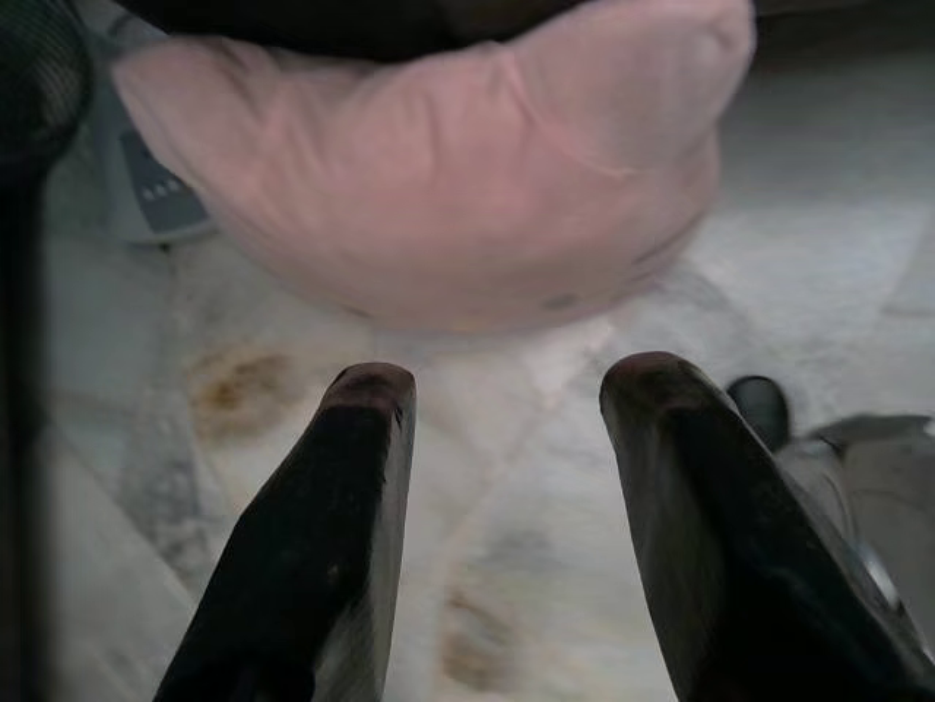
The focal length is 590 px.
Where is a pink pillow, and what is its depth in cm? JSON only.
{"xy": [439, 160], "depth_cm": 35.5}
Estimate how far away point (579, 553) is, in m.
0.642
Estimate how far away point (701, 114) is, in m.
0.344
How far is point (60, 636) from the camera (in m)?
0.832
